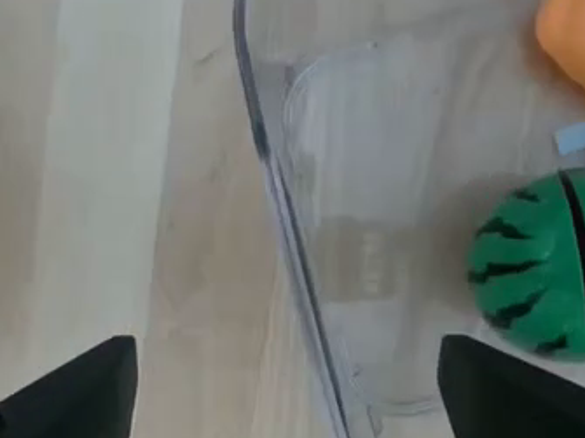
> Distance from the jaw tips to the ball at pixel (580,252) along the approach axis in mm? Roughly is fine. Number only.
58
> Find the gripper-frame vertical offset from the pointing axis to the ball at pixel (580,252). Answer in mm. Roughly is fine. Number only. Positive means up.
4
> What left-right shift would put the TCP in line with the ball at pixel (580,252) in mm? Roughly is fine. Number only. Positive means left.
-88
